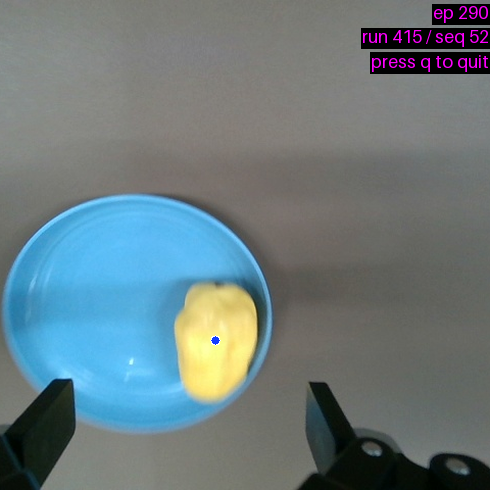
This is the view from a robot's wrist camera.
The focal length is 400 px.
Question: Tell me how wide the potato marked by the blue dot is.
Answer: 60 millimeters

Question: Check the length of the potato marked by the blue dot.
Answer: 91 millimeters

